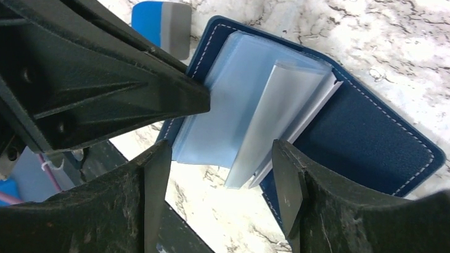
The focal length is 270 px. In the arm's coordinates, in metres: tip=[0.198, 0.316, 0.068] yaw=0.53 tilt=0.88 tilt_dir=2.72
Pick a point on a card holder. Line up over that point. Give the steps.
Card holder: pixel (358, 138)
Where the gripper would land: (234, 139)
Offset right in the picture ≈ 0.062 m
Offset up in the picture ≈ 0.001 m
Picture right, in the arm's axes = (cos(yaw), sin(yaw)) = (cos(0.53), sin(0.53)) = (0.863, 0.506)
Picture up, in the arm's axes = (-sin(yaw), cos(yaw)) = (-0.506, 0.863)
Move = offset right × picture right + offset up × picture up = 0.062 × (0.863, 0.506) + 0.001 × (-0.506, 0.863) = (0.053, 0.032) m
Goal = tip + move = (0.198, 0.316) + (0.053, 0.032) = (0.251, 0.348) m
Length of the move = √(0.053² + 0.032²) = 0.062 m
Lined up already (within 0.02 m)? 0.062 ≥ 0.02, so no
